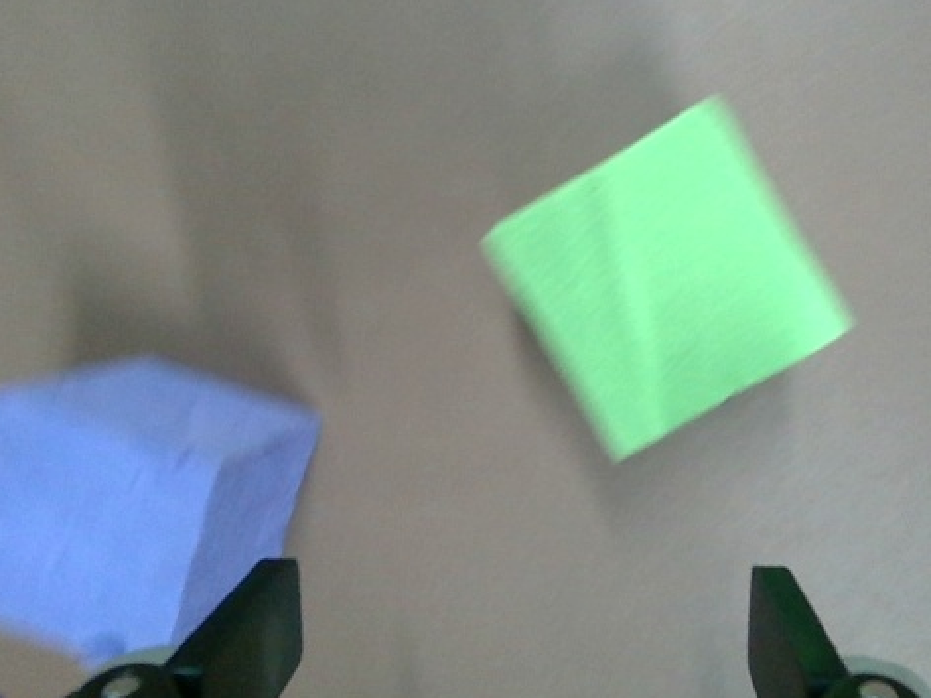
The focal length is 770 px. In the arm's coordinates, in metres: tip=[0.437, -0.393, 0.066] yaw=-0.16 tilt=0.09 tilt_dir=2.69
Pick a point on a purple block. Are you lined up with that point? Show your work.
Purple block: pixel (137, 480)
Spot straight below the gripper: (562, 501)
Error right in the picture ≈ -0.099 m
Error up in the picture ≈ 0.023 m
Picture right, in the arm's axes = (cos(yaw), sin(yaw)) = (cos(-0.16), sin(-0.16)) = (0.987, -0.159)
Picture up, in the arm's axes = (-sin(yaw), cos(yaw)) = (0.159, 0.987)
Move = error right × picture right + error up × picture up = -0.099 × (0.987, -0.159) + 0.023 × (0.159, 0.987) = (-0.094, 0.038) m
Goal = tip + move = (0.437, -0.393) + (-0.094, 0.038) = (0.343, -0.355) m
Length of the move = √((-0.094)² + 0.038²) = 0.101 m
Lined up (within 0.02 m)? 0.101 ≥ 0.02, so no
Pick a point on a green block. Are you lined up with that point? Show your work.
Green block: pixel (667, 279)
Spot straight below the gripper: (562, 501)
Error right in the picture ≈ 0.031 m
Error up in the picture ≈ 0.070 m
Picture right, in the arm's axes = (cos(yaw), sin(yaw)) = (cos(-0.16), sin(-0.16)) = (0.987, -0.159)
Picture up, in the arm's axes = (-sin(yaw), cos(yaw)) = (0.159, 0.987)
Move = error right × picture right + error up × picture up = 0.031 × (0.987, -0.159) + 0.070 × (0.159, 0.987) = (0.042, 0.064) m
Goal = tip + move = (0.437, -0.393) + (0.042, 0.064) = (0.479, -0.329) m
Length of the move = √(0.042² + 0.064²) = 0.077 m
Lined up (within 0.02 m)? 0.077 ≥ 0.02, so no
